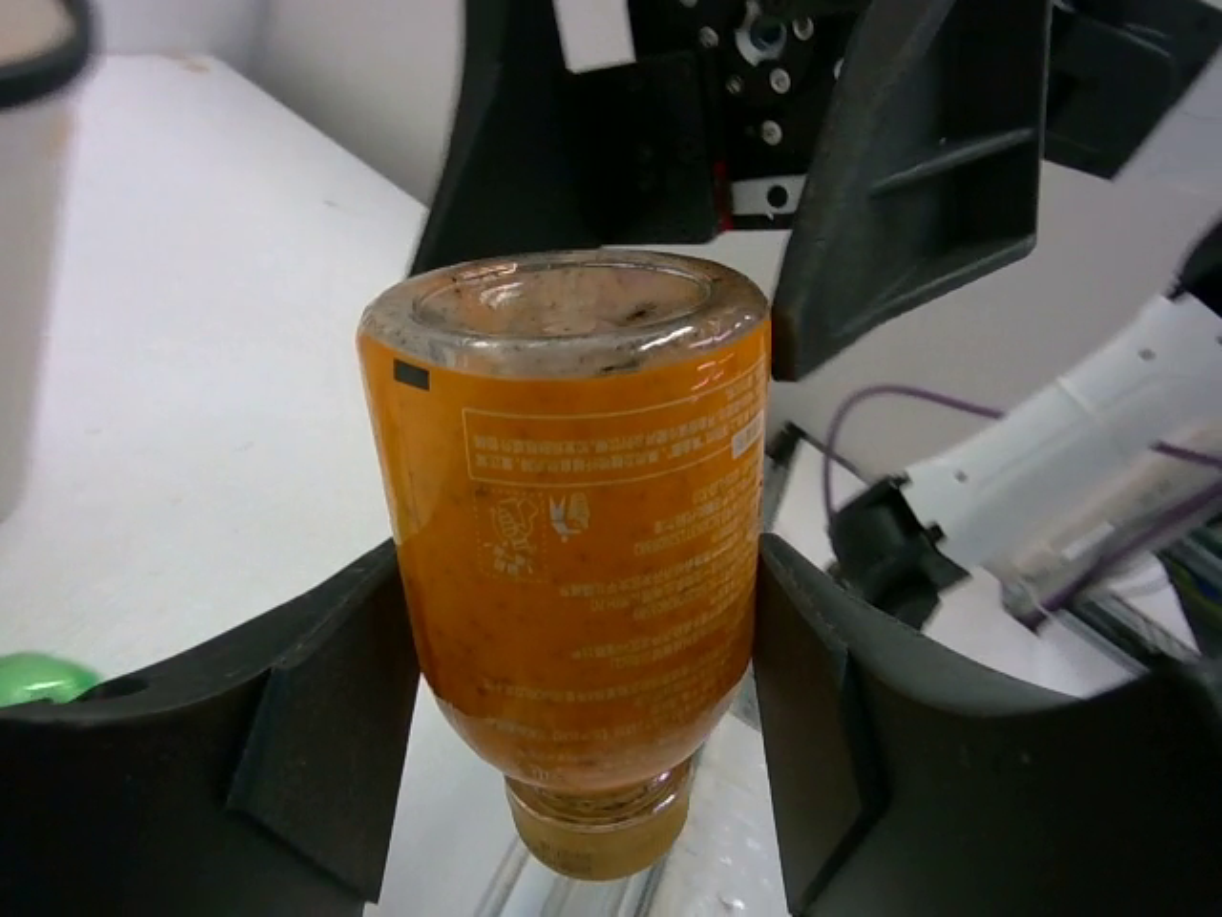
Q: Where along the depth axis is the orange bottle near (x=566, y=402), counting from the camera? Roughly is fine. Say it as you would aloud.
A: eighty-five millimetres
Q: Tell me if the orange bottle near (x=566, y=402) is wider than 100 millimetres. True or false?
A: false
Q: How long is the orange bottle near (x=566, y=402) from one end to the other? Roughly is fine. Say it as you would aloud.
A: one hundred twelve millimetres
